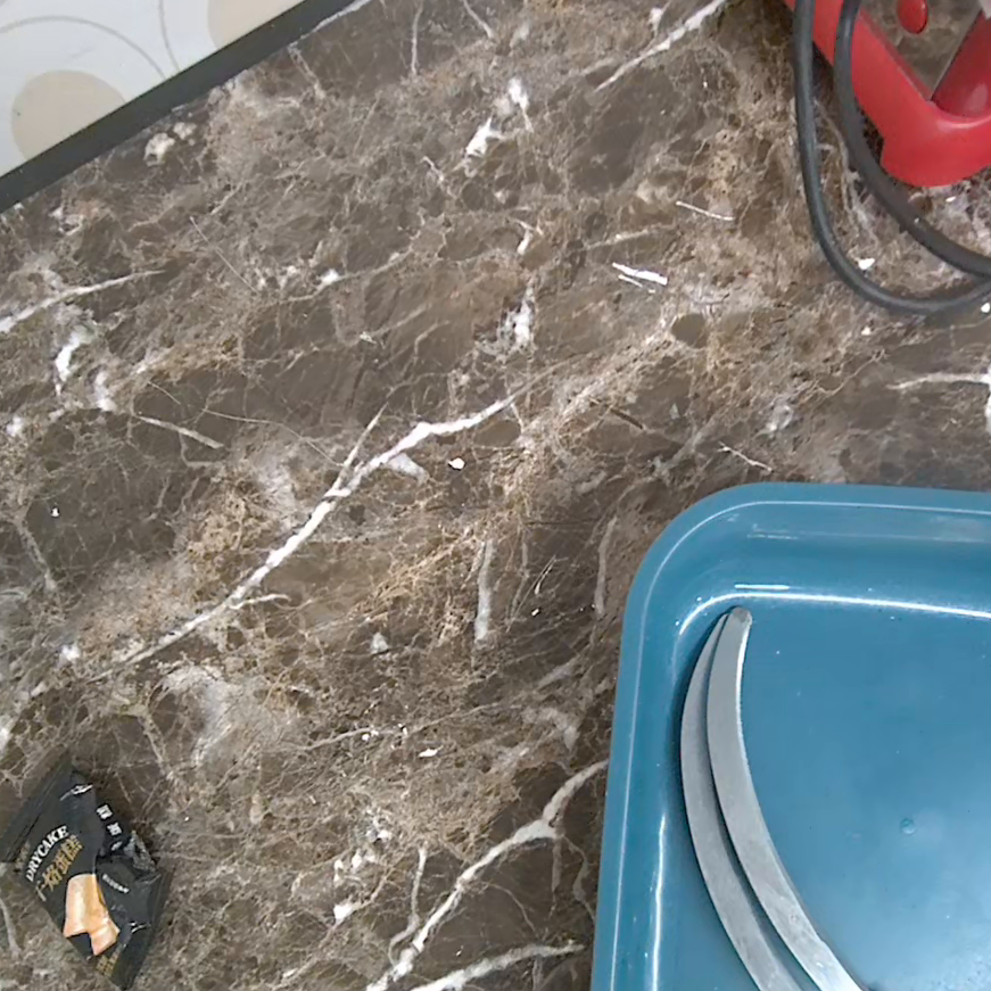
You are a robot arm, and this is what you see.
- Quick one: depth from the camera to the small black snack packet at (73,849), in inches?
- About 12.0in.
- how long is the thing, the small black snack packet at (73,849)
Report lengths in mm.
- About 78mm.
